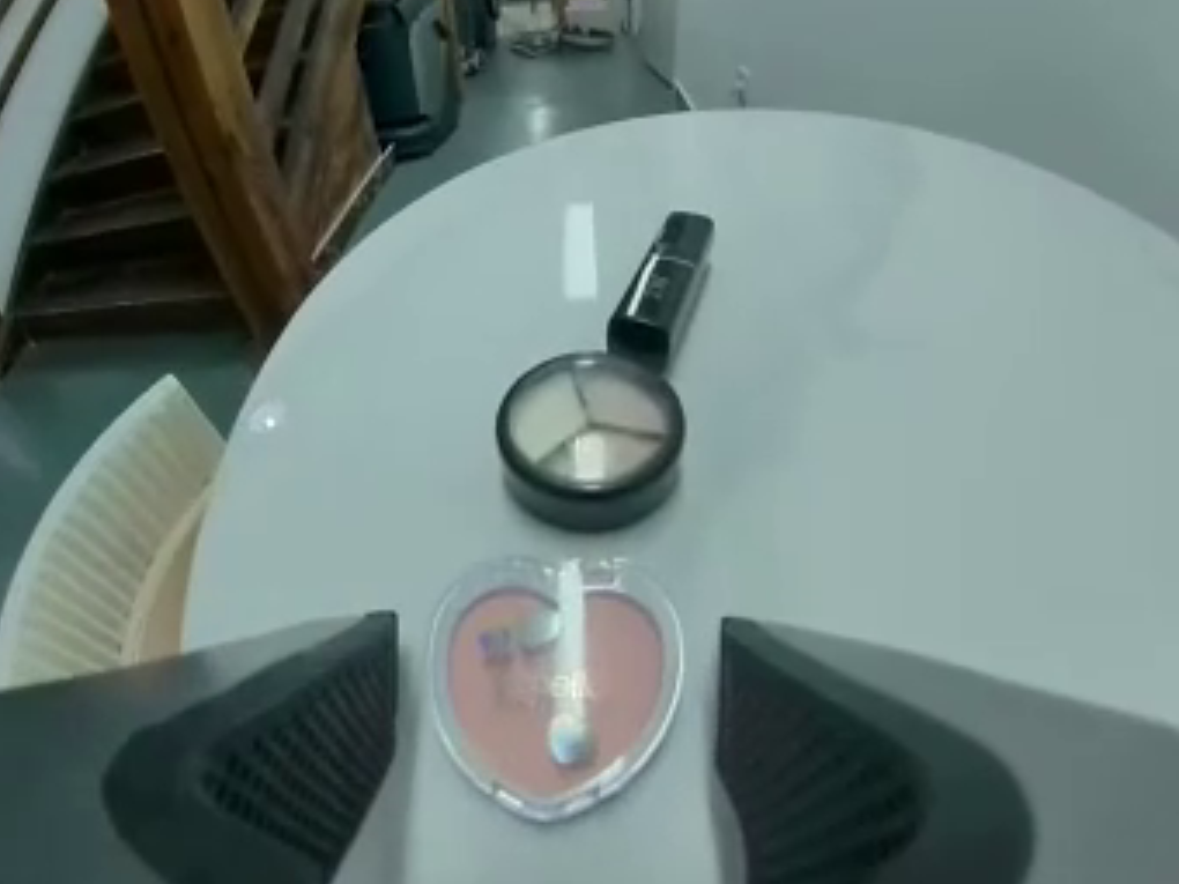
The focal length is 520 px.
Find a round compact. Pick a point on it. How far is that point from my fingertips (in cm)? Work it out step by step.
Where the fingertips would meet: at (527, 613), depth: about 10.7 cm
Round compact: at (587, 424), depth: about 13.5 cm
Forward = object depth - fingertip depth = 13.5 - 10.7 = 2.8 cm
Right of the fingertips: about 1.4 cm
Down from the fingertips: about -3.8 cm
Total distance = sqrt(forward^2 + right^2 + down^2) = sqrt(2.8^2 + 1.4^2 + (-3.8)^2) = 4.9 cm
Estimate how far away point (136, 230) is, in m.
1.437
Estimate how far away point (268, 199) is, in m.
1.024
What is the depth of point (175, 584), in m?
0.266
